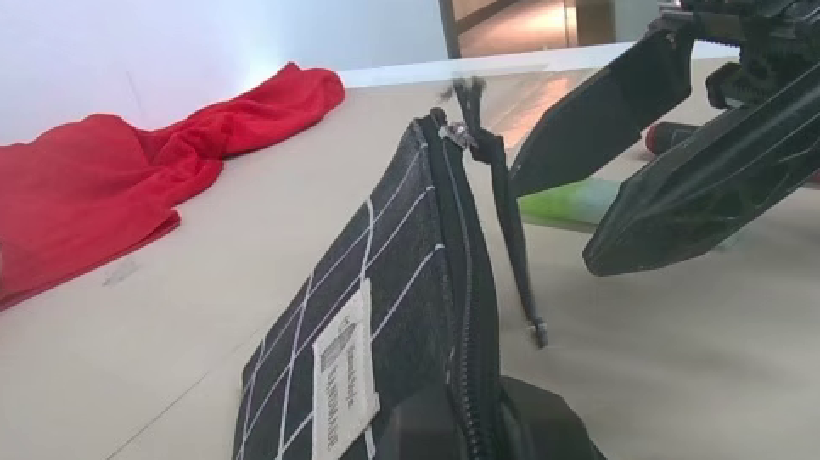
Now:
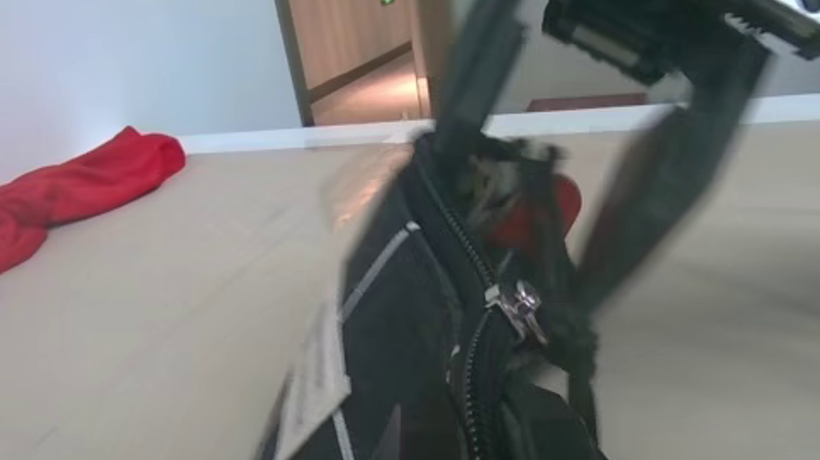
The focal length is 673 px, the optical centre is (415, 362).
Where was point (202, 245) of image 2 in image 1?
[368, 174]
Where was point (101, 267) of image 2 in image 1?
[274, 195]
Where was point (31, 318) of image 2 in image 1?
[217, 240]
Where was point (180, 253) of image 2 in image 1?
[348, 182]
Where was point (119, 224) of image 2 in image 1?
[287, 156]
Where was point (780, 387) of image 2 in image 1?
out of view
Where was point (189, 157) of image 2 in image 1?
[347, 90]
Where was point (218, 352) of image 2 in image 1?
hidden
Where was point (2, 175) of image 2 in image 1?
[178, 111]
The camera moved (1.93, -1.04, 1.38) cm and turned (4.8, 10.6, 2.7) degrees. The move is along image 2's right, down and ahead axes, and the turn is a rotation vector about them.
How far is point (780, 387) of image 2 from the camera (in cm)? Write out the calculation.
Match in image 1: out of view, so can't triangulate
Depth ≈ 22.8 cm
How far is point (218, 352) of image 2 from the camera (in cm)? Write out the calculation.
Match in image 1: hidden, so can't triangulate
Depth ≈ 32.1 cm
